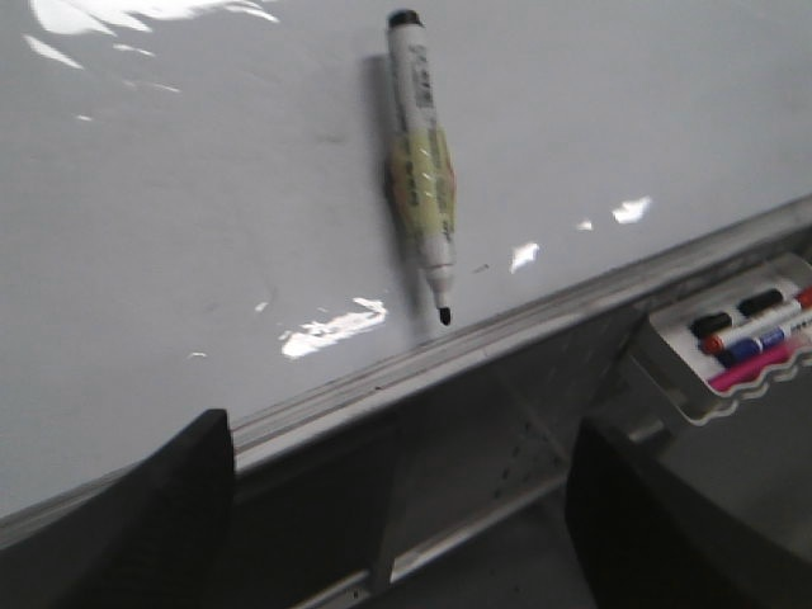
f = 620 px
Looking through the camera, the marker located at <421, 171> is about 25.7 centimeters away.
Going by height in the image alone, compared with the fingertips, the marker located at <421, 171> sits higher.
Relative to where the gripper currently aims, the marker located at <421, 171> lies 0.9 centimeters right and 2.3 centimeters up.
